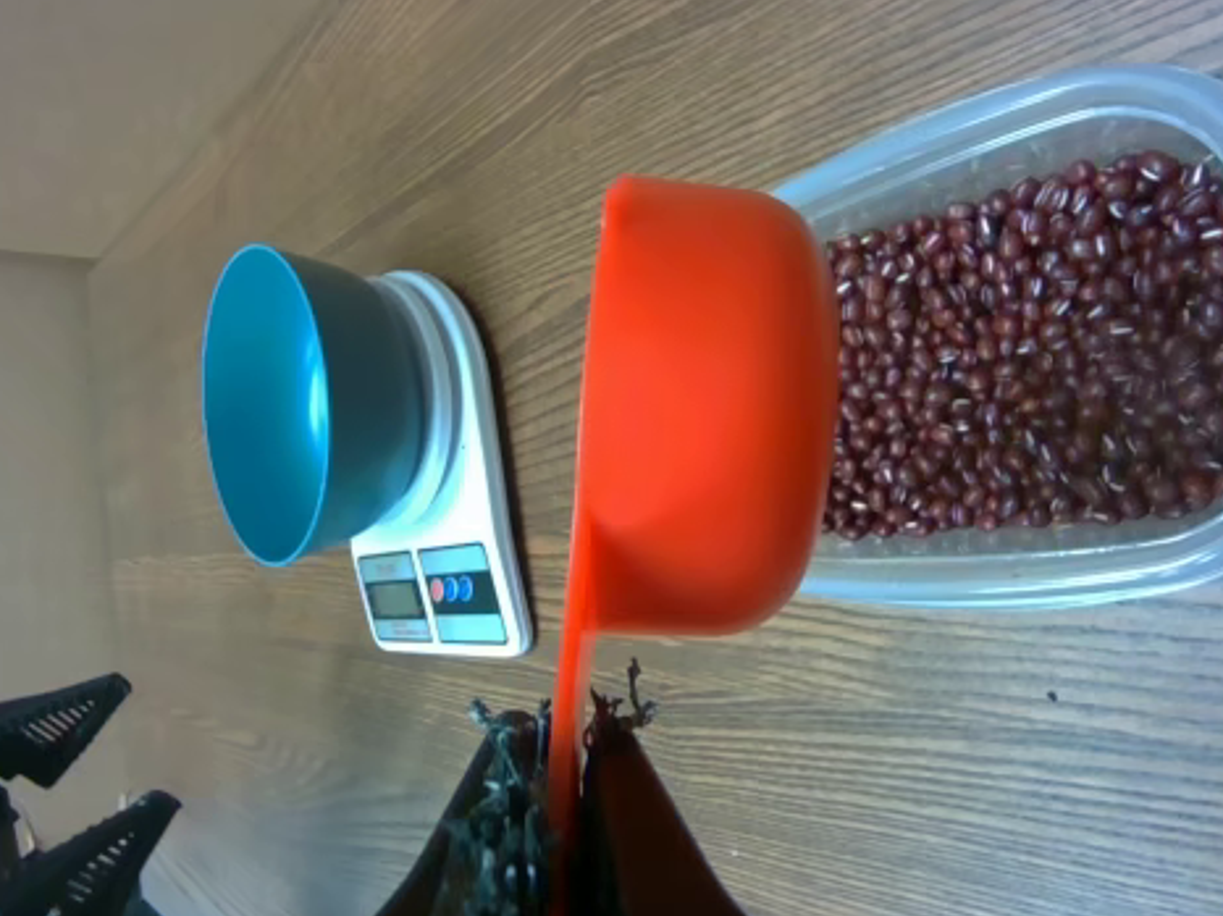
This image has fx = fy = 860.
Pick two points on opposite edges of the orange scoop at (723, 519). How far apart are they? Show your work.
Real size ≈ 2.7 cm
Edge pixels: (577, 507), (817, 528)
Size in pixels = √((817 − 577)² + (528 − 507)²) = 241 px
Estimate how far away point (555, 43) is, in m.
0.41
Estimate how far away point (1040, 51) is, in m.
0.25
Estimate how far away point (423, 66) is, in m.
0.50
